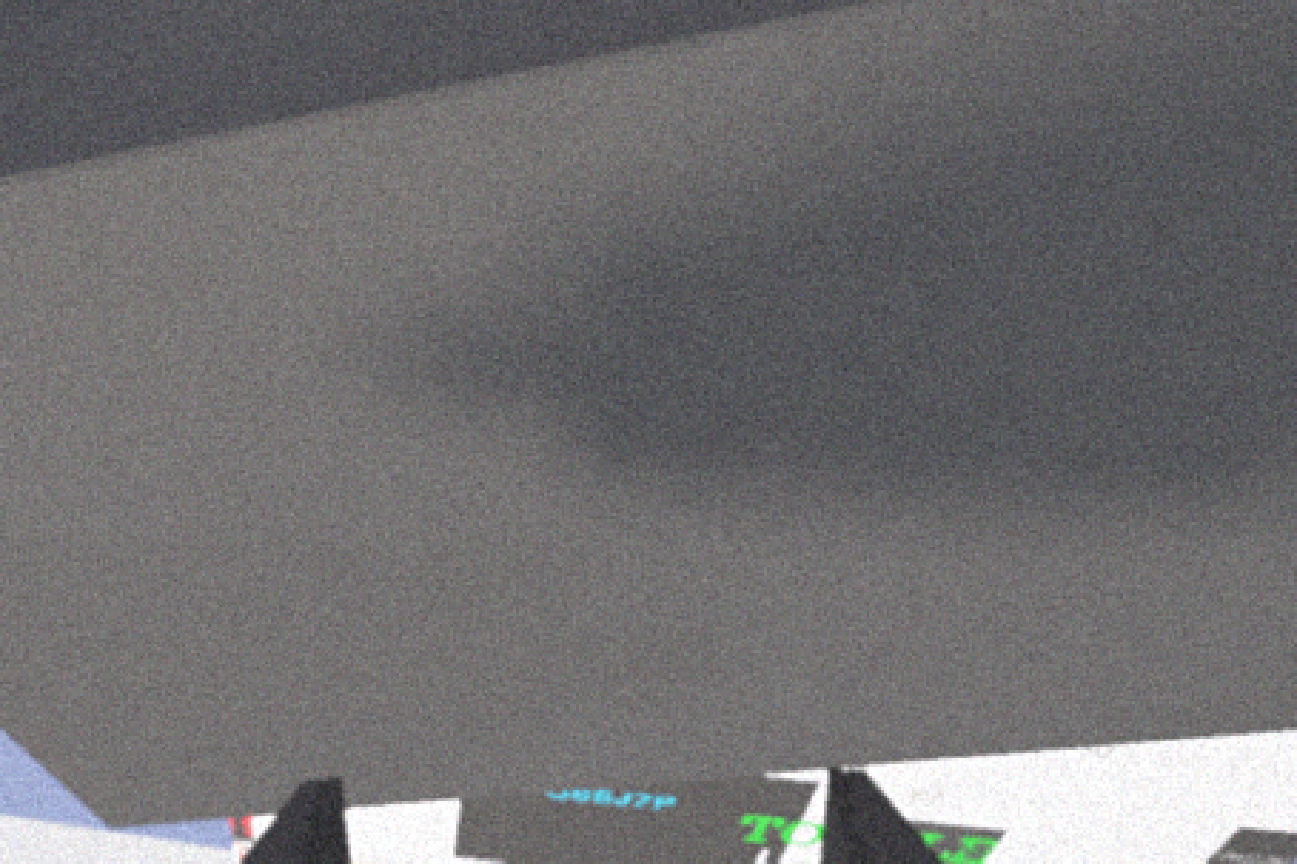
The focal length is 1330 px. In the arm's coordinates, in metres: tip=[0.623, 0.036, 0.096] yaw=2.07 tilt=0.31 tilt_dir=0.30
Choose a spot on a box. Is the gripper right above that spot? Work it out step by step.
Box: at (631, 312)
Spot straight below the gripper: (607, 417)
Gap right in the picture ≈ 0.003 m
Gap up in the picture ≈ 0.019 m
Picture right, in the arm's axes = (cos(yaw), sin(yaw)) = (cos(2.07), sin(2.07)) = (-0.479, 0.878)
Picture up, in the arm's axes = (-sin(yaw), cos(yaw)) = (-0.878, -0.479)
Move = gap right · picture right + gap up · picture up = 0.003 · (-0.479, 0.878) + 0.019 · (-0.878, -0.479) = (-0.018, -0.006) m
Target = tip + move = (0.623, 0.036) + (-0.018, -0.006) = (0.605, 0.030) m
Distance to move = √((-0.018)² + (-0.006)²) = 0.019 m
Lined up (within 0.02 m)? 0.019 < 0.02, so yes
